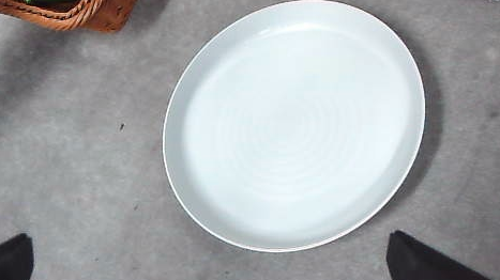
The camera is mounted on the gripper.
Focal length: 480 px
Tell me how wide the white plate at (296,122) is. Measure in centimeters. Around 18.6 centimeters
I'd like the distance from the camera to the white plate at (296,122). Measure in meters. Around 0.342 meters
